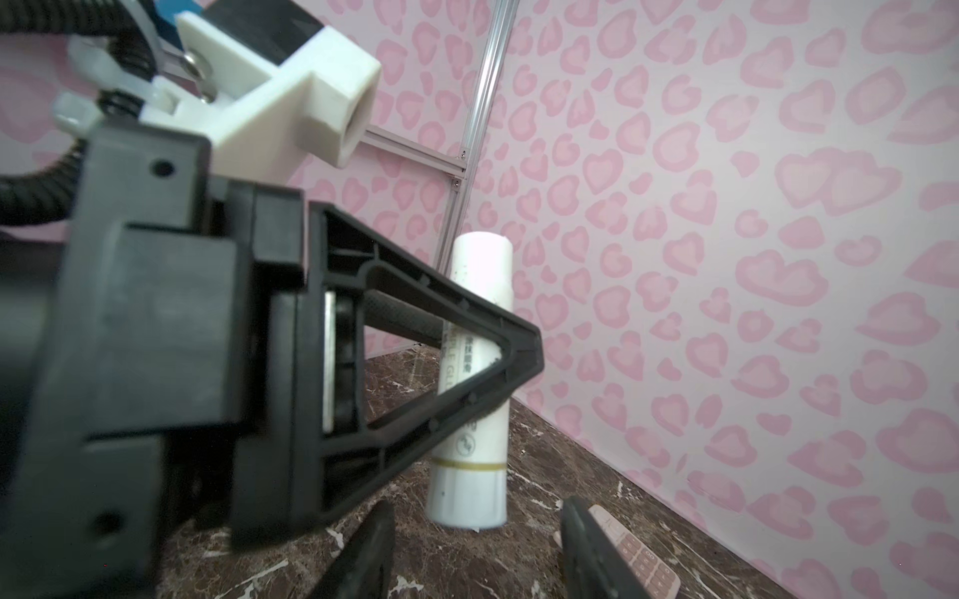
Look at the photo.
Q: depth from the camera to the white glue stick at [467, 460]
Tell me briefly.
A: Close to 10.0 centimeters.
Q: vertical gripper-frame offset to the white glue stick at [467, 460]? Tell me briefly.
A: Looks like 0.3 centimeters up.
